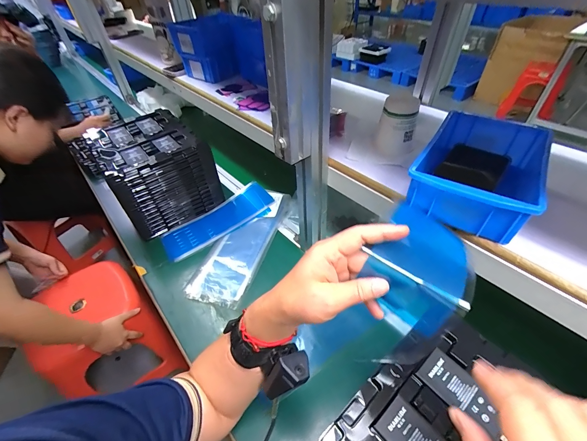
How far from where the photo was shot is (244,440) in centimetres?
39.0

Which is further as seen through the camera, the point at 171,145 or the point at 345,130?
the point at 171,145

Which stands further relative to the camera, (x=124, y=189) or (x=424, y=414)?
(x=124, y=189)

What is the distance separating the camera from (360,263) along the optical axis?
0.265m

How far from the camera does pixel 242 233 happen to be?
2.109ft

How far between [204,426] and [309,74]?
1.479 feet

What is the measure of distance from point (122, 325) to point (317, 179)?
2.307 ft

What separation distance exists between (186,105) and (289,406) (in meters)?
1.117

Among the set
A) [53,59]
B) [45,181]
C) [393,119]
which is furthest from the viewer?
[53,59]

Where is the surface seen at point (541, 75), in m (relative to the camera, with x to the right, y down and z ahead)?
(1.802, -1.053, 2.018)

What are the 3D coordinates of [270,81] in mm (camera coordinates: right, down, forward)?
(-30, -177, 353)

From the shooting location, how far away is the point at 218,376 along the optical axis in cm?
33.1

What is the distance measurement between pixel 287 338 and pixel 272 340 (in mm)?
23

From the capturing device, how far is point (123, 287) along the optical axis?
0.902 meters

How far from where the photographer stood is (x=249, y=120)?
584 mm

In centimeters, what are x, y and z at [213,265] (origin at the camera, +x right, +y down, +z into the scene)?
(-16.6, 9.3, 57.8)

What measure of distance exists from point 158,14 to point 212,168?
446 millimetres

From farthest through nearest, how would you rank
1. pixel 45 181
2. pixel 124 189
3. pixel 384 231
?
pixel 45 181 → pixel 124 189 → pixel 384 231

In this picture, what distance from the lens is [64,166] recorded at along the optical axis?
0.879 metres

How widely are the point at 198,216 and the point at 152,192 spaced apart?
0.132 m

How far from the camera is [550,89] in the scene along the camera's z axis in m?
2.010

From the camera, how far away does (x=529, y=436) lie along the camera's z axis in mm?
149

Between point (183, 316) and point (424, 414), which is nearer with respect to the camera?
point (424, 414)
